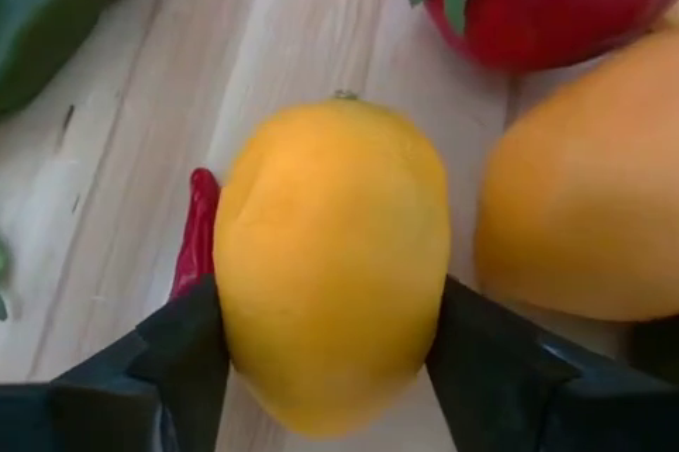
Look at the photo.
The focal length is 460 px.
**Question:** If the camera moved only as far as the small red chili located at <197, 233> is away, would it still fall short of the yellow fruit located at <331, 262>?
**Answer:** no

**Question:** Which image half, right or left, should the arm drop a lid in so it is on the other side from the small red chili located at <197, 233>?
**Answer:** right

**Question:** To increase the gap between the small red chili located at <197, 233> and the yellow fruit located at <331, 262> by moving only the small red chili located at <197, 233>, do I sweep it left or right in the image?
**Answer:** left

